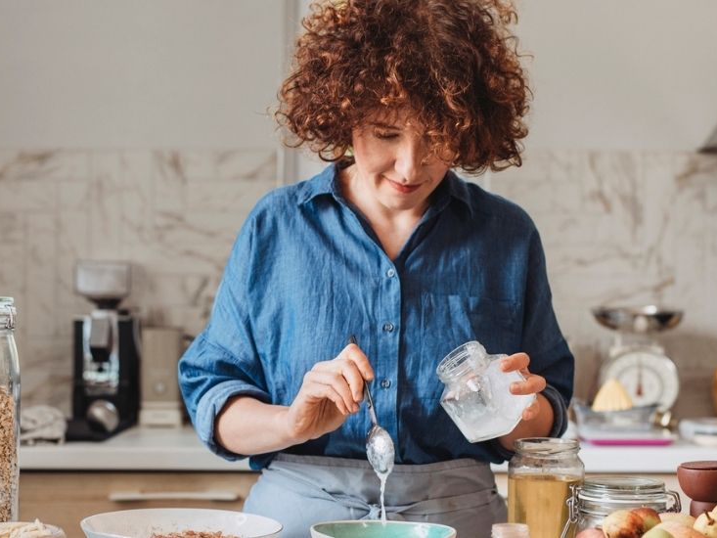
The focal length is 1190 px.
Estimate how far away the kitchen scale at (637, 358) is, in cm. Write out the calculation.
Edges: (637, 306), (637, 406)
Actual span ≈ 26.8 cm
Apparent span = 406 − 306 = 100 px
Depth = focal length × actual span / apparent span = 1190 × 26.8 / 100 = 318.9 cm
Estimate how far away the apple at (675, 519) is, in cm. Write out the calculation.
Edges: (659, 516), (695, 520)
Actual span ≈ 3.7 cm
Apparent span = √((695 − 659)² + (520 − 516)²) = 36 px
Depth = focal length × actual span / apparent span = 1190 × 3.7 / 36 = 122.3 cm
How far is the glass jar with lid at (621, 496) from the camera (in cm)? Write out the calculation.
Edges: (565, 523), (680, 495)
Actual span ≈ 12.8 cm
Apparent span = √((680 − 565)² + (523 − 495)²) = 118 px
Depth = focal length × actual span / apparent span = 1190 × 12.8 / 118 = 129.1 cm
